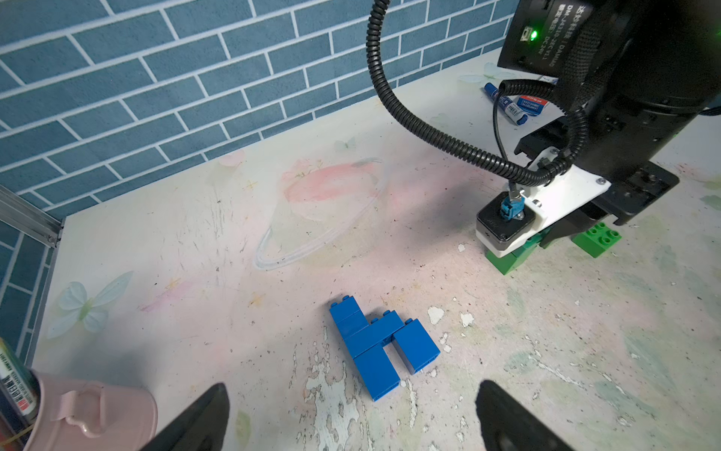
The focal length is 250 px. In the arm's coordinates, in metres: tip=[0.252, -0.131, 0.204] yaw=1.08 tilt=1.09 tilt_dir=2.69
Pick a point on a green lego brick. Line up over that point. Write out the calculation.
Green lego brick: pixel (597, 240)
Going straight down, the gripper lands at: (368, 415)
Offset right in the picture ≈ 0.285 m
Offset up in the picture ≈ 0.164 m
Picture right, in the arm's axes = (cos(yaw), sin(yaw)) = (cos(1.08), sin(1.08)) = (0.471, 0.882)
Picture up, in the arm's axes = (-sin(yaw), cos(yaw)) = (-0.882, 0.471)
Move = offset right × picture right + offset up × picture up = 0.285 × (0.471, 0.882) + 0.164 × (-0.882, 0.471) = (-0.010, 0.329) m
New position = tip + move = (0.252, -0.131) + (-0.010, 0.329) = (0.242, 0.198) m
Distance to move = √((-0.010)² + 0.329²) = 0.329 m
Lined up before the move (within 0.02 m)? 0.329 ≥ 0.02, so no
